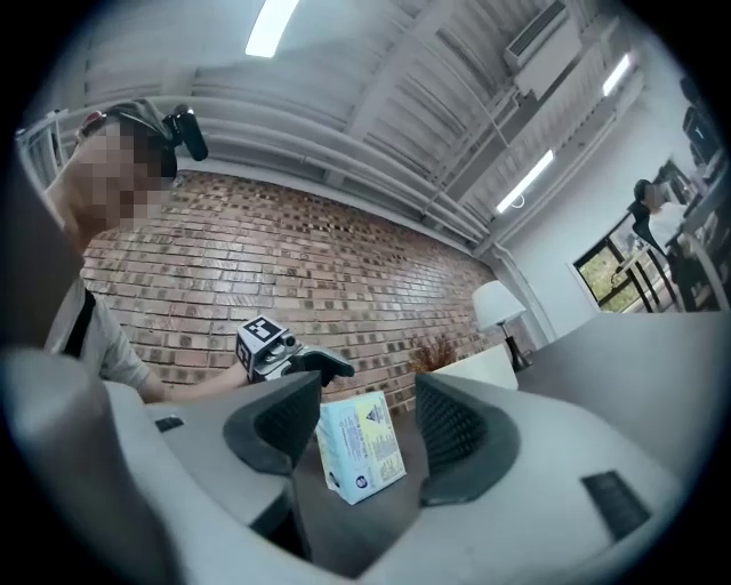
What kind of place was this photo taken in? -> It is an indoor room with a brick wall and strip lights on the ceiling.
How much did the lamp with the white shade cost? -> Can't tell from the photo.
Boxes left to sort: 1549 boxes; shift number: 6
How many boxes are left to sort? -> 1549 boxes
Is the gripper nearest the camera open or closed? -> The gripper is open.
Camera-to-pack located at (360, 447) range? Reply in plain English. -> The image puts the pack located at (360, 447) at a depth of 16.6 centimeters.
